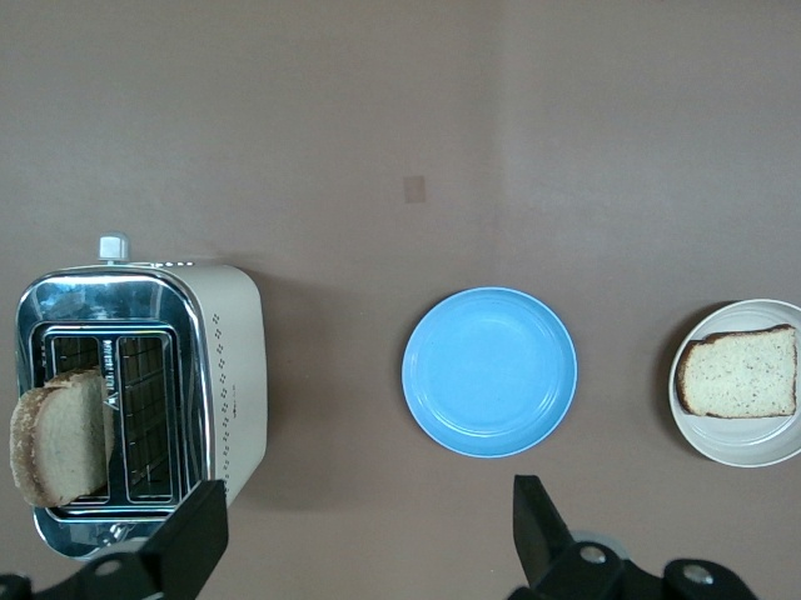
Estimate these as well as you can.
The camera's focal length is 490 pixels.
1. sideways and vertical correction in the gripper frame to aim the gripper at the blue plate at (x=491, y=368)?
11.0 cm right and 4.5 cm down.
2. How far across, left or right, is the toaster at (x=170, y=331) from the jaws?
17.5 cm left.
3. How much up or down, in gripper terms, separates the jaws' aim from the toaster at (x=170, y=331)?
2.2 cm up.
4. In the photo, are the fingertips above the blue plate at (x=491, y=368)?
No.
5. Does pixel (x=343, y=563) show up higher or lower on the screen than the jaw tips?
Lower.
